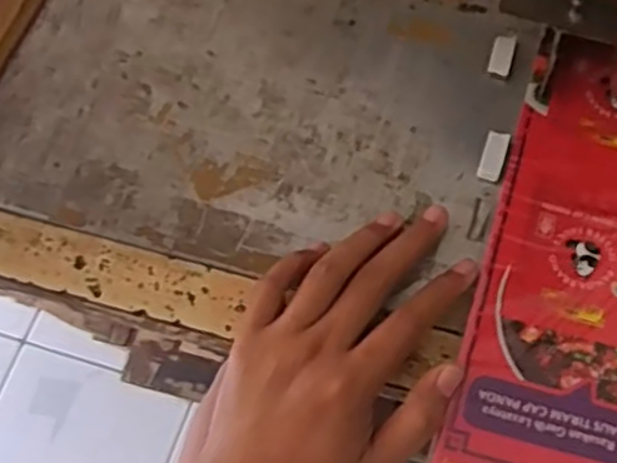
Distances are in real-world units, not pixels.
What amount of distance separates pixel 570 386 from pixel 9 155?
32.3 centimetres

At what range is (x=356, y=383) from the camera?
1.180 ft

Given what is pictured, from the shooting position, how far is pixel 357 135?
444 millimetres

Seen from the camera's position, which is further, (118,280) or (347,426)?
(118,280)

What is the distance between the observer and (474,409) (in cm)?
37.1

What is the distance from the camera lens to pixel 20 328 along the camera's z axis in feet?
4.58

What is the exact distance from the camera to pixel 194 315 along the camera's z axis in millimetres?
414

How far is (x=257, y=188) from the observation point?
43.6cm

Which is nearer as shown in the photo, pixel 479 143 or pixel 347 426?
pixel 347 426

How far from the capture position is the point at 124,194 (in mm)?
440

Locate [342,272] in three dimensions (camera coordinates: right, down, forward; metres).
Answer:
(0.018, 0.021, 0.389)

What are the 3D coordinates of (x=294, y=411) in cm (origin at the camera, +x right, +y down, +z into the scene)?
(-0.5, 8.4, 36.5)

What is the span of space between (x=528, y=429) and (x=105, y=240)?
0.788 feet

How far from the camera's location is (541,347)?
15.05 inches

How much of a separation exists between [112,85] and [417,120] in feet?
0.57

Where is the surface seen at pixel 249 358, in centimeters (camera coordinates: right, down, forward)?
(-2.7, 6.2, 38.1)

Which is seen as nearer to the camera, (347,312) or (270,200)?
(347,312)

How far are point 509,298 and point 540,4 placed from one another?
0.535 ft

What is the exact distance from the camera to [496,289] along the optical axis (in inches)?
15.56

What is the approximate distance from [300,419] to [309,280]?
0.07 meters

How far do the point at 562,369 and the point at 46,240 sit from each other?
0.906 feet
